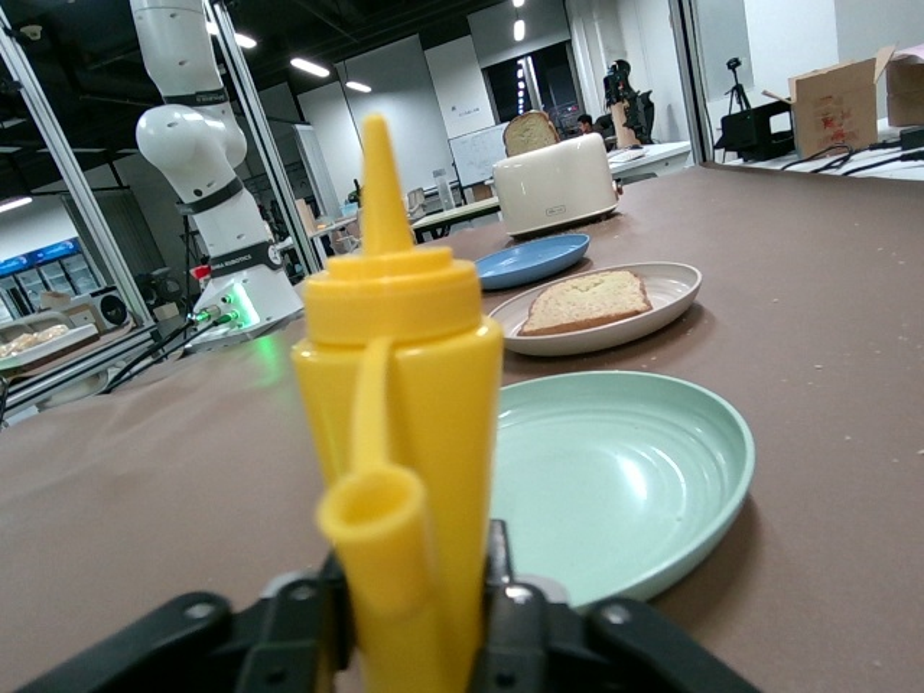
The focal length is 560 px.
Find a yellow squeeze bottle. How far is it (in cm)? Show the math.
Position in the image: (396, 321)
Endpoints: (303, 398), (496, 412)
Apparent span = sqrt((496 - 303)^2 + (412 - 398)^2) = 194 px
Real span: about 3.7 cm
Distance from the camera = focal length * real span / apparent span = 560 * 3.7 / 194 = 10.7 cm
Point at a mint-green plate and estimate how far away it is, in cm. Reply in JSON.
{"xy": [624, 469], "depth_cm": 27.8}
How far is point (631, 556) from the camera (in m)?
0.218
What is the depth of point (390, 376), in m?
0.098
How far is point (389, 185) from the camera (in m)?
0.100
